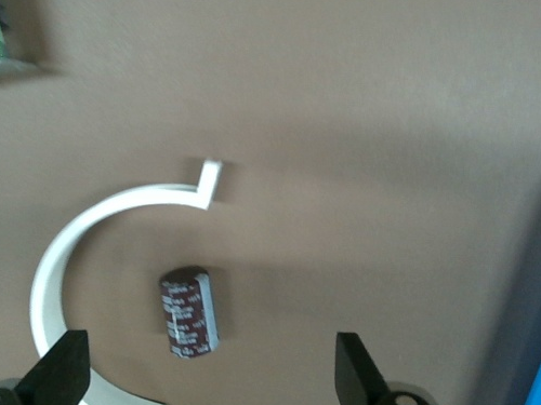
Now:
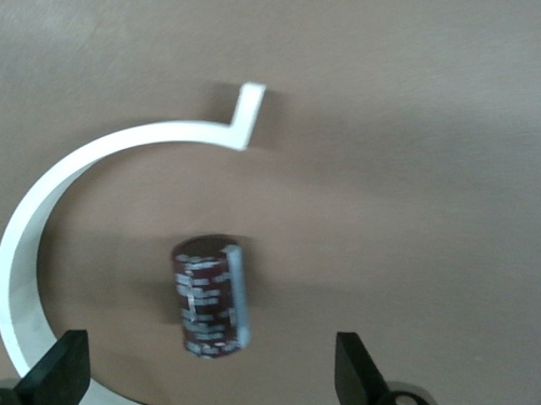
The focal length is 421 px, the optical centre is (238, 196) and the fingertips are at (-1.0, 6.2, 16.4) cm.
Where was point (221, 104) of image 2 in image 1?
[192, 172]
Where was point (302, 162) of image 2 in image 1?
[255, 212]
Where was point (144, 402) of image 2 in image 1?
[141, 395]
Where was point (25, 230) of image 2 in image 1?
[53, 266]
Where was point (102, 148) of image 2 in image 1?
[104, 209]
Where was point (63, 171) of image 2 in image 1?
[78, 224]
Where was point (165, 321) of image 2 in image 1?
[156, 330]
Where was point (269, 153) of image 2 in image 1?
[230, 206]
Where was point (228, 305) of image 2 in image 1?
[200, 318]
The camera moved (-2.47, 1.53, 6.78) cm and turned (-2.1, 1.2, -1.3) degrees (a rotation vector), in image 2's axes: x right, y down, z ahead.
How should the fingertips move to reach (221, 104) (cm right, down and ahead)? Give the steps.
Match in image 1: (192, 172)
Lens distortion: small
Corrected for the turn = (192, 172) rotated by (2.1, -1.2, 1.3) degrees = (184, 155)
Shift in y = 155 − 104 = 51 px
Pixels from centre = 155 − 196 = -41 px
Depth = (focal length × move down − pixels from centre × move ahead) ÷ shift = (421 × 1.53 − (-41) × 6.78) ÷ 51 = (644.13 − (-277.98)) ÷ 51 = 922.11 ÷ 51 = 18.1 cm
Right of the camera = (x − centre x) × depth ÷ focal length = (221 − 238) × 18.1 ÷ 421 = -0.7 cm
Down from the camera = (y − centre y) × depth ÷ focal length = (104 − 196) × 18.1 ÷ 421 = -4.0 cm
Offset = (right, down, depth) − fingertips = (-0.7, -4.0, 18.1) − (-1.0, 6.2, 16.4) = (0.3, -10.2, 1.7) cm
Is that point where the fingertips would close? no
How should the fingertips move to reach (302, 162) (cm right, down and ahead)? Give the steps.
Match in image 1: (255, 212)
Lens distortion: small
Corrected for the turn = (255, 212) rotated by (2.1, -1.2, 1.3) degrees = (246, 197)
Shift in x = 246 − 302 = -56 px
Pixels from centre = 246 − 238 = 8 px
Depth = (focal length × move right − pixels from centre × move ahead) ÷ shift = (421 × (-2.47) − 8 × 6.78) ÷ (-56) = (-1039.87 − 54.24) ÷ (-56) = -1094.11 ÷ (-56) = 19.5 cm
Right of the camera = (x − centre x) × depth ÷ focal length = (302 − 238) × 19.5 ÷ 421 = 3.0 cm
Down from the camera = (y − centre y) × depth ÷ focal length = (162 − 196) × 19.5 ÷ 421 = -1.6 cm
Offset = (right, down, depth) − fingertips = (3.0, -1.6, 19.5) − (-1.0, 6.2, 16.4) = (4.0, -7.8, 3.1) cm
Is that point where the fingertips would close? no
